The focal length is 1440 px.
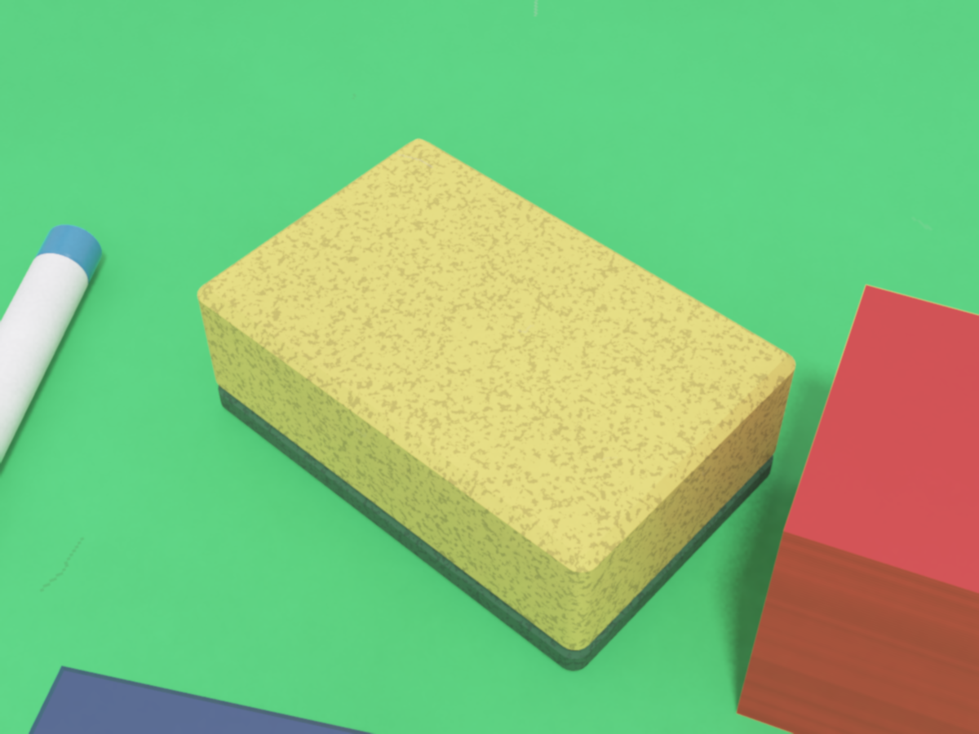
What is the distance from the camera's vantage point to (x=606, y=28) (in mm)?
375

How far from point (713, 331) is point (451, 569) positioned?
0.06 meters

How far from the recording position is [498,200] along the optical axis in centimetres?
28.0

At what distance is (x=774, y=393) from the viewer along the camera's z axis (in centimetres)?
25.2

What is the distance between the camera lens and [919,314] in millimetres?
232

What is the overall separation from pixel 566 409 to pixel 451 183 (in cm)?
6.2

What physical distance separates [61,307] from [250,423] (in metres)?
0.05

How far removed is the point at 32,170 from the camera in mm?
338

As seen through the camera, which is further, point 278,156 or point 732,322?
point 278,156

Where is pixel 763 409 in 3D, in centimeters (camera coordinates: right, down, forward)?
(4.8, 0.7, 25.1)

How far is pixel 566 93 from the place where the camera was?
0.36m

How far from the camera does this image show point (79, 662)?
0.25m

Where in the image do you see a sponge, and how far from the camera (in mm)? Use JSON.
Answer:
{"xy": [498, 393], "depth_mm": 247}

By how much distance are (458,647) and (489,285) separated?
0.215 ft

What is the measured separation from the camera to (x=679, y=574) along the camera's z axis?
0.26 m

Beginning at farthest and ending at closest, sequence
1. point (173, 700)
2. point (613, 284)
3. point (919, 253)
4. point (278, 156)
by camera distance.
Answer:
point (278, 156)
point (919, 253)
point (613, 284)
point (173, 700)

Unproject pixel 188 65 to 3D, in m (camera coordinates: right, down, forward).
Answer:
(-0.076, -0.076, 0.365)

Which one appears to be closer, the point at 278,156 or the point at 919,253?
the point at 919,253
